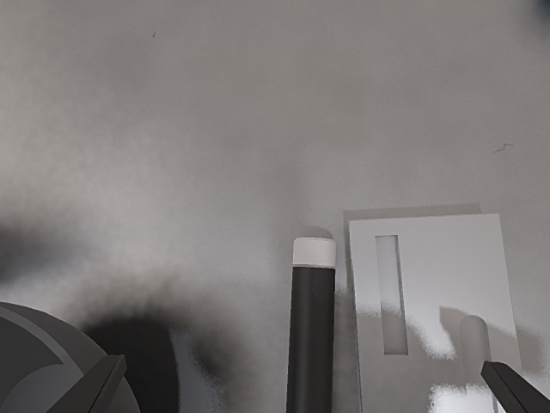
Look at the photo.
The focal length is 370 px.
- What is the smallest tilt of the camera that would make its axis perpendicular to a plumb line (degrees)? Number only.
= 75
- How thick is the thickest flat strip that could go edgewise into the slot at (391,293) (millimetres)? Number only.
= 8
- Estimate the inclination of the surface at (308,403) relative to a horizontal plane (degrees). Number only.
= 2
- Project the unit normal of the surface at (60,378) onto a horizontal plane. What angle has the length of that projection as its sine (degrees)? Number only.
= 0
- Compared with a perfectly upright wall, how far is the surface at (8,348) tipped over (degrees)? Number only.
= 41
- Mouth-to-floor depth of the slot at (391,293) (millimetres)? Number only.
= 5
